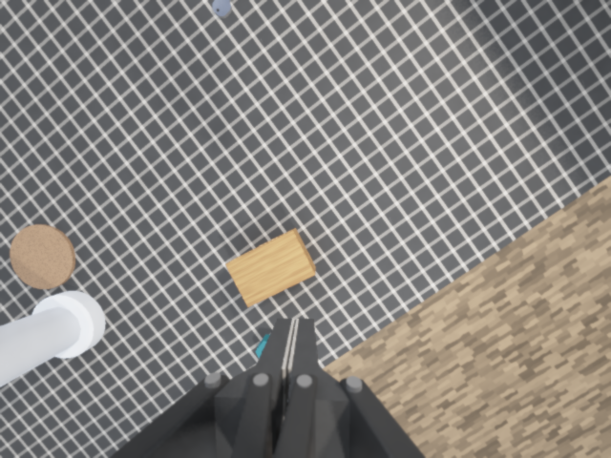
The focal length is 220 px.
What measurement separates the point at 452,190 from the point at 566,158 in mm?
144

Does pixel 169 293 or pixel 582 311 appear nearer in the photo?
pixel 169 293

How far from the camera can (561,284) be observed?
1006 mm

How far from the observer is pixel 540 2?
0.262 m

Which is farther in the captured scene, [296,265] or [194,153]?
[194,153]

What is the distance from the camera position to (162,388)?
31.8 centimetres

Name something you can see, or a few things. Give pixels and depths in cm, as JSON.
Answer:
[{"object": "block", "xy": [271, 267], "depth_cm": 25.5}, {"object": "key", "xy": [222, 8], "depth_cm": 27.3}, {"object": "coaster", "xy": [42, 257], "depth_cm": 30.6}]

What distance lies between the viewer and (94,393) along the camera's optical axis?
1.058ft

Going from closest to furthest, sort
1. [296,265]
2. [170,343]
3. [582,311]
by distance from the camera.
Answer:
[296,265] < [170,343] < [582,311]

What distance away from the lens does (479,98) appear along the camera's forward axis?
272 millimetres

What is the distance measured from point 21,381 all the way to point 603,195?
1918mm

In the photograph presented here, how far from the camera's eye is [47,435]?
0.331 metres

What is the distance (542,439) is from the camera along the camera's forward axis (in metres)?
1.063

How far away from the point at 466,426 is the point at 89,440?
150.4 cm

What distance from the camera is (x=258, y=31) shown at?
277 mm

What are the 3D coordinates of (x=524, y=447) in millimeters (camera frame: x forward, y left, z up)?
(1069, -1083, -1078)

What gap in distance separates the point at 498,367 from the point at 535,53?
1.349 metres

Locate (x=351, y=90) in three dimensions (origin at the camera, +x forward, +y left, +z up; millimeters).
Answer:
(278, -59, 178)
